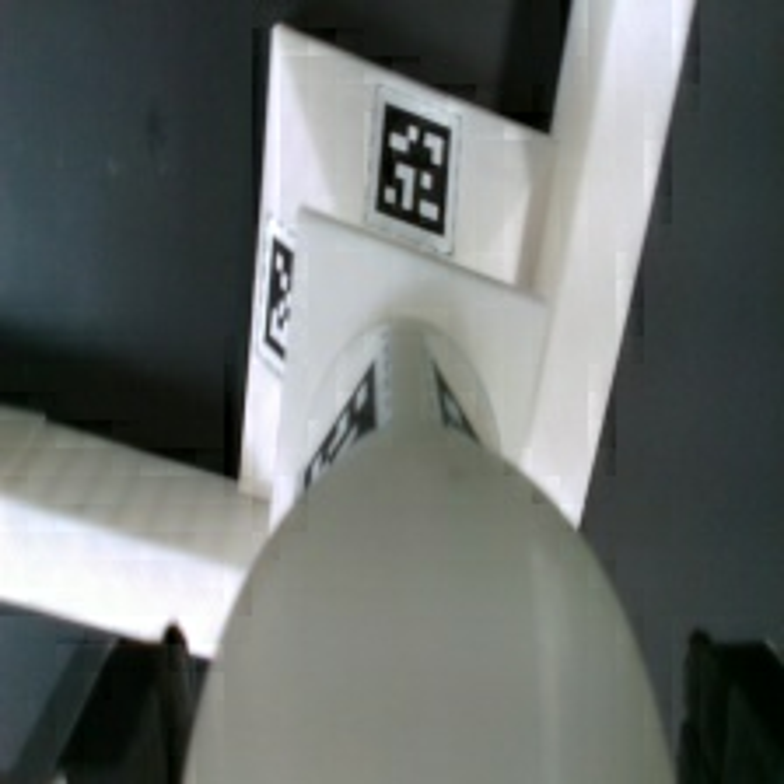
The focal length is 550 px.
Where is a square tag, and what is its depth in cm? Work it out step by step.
Location: (414, 148)
Endpoints: (372, 167), (456, 175)
Apparent span = sqrt((456 - 372)^2 + (175 - 167)^2) = 84 px
Physical span ≈ 2.4 cm
Distance from the camera = focal length * physical span / apparent span = 550 * 2.4 / 84 = 15.7 cm
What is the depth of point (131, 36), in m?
0.161
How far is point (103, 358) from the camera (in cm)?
18.1
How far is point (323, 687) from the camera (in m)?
0.061
